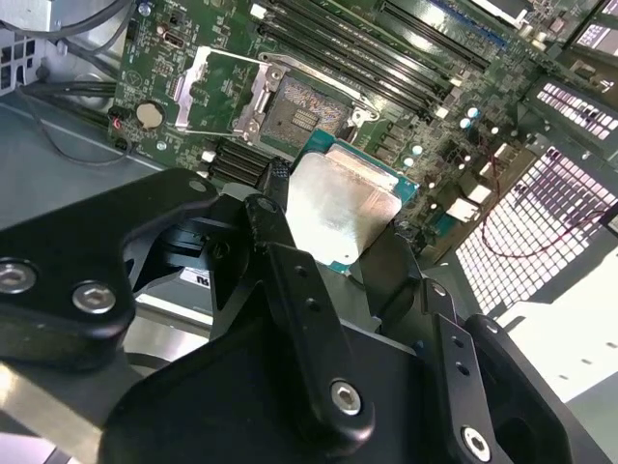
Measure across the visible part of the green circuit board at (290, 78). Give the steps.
Real size ≈ 30.5 cm
Edge pixels: (128, 39), (516, 132)
Size in pixels = √((516 - 128)² + (132 - 39)²) = 399 px
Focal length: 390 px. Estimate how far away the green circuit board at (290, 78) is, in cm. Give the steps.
Distance = focal length · real size / size in pixels = 390 · 30.5 / 399 = 29.8 cm
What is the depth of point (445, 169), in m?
0.328
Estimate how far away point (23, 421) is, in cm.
5.4
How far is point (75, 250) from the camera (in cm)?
6.6
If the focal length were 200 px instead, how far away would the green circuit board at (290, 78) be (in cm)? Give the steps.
Distance = focal length · real size / size in pixels = 200 · 30.5 / 399 = 15.3 cm
